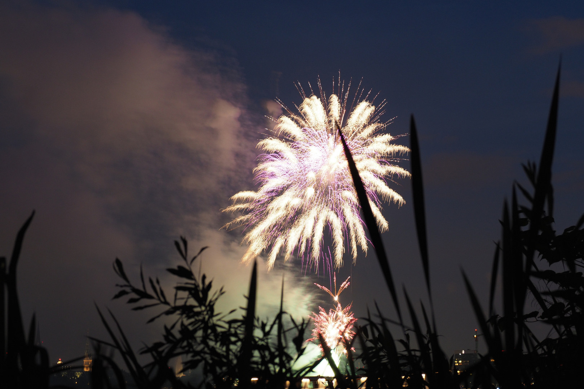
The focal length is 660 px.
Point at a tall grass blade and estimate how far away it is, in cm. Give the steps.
Location: (544, 173)
Edge pixels: (527, 276), (560, 59)
Size in the image = √((560 − 527)² + (276 − 59)²) = 219 px
Physical size ≈ 42.0 cm
Distance = focal length × physical size ÷ size in the image = 660 × 42.0 ÷ 219 = 126.6 cm
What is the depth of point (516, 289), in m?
1.342
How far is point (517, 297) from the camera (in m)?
1.340
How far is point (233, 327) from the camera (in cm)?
156.2
